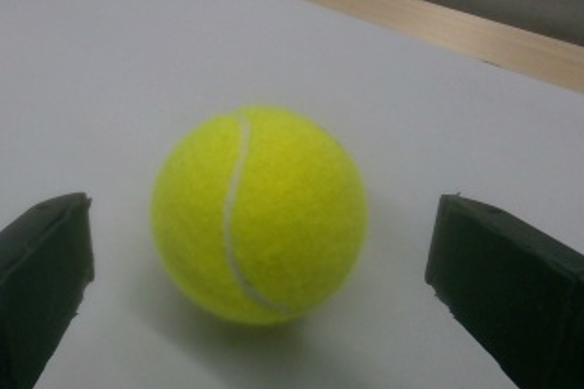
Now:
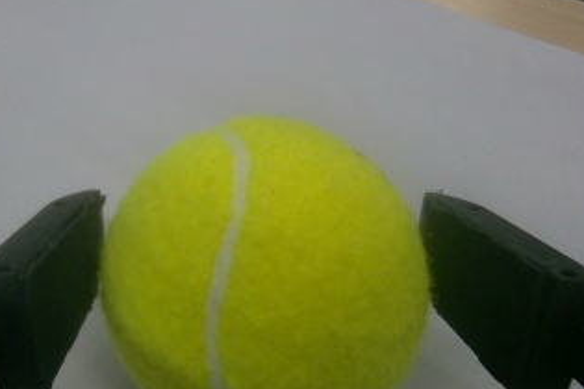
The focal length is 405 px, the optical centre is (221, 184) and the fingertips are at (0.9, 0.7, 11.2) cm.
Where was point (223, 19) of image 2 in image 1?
[228, 43]
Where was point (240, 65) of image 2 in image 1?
[242, 80]
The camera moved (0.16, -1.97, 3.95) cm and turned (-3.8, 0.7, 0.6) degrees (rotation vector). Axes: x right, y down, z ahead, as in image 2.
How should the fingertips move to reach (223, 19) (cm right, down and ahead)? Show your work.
Same point in image 1: (228, 43)
Lens distortion: small
Corrected for the turn = (228, 43) rotated by (3.8, -0.7, -0.6) degrees = (222, 12)
Parallax in y = 12 - 19 = -7 px, too small to triangulate
Depth by eye ≈ 20.2 cm
Right of the camera = (x - centre x) · depth / focal length = (223 - 221) · 20.2 / 405 = 0.1 cm
Down from the camera = (y - centre y) · depth / focal length = (19 - 184) · 20.2 / 405 = -8.2 cm
Offset = (right, down, depth) - fingertips = (0.1, -8.2, 20.2) - (0.9, 0.7, 11.2) = (-0.8, -8.9, 9.0) cm
Between the fingers? no
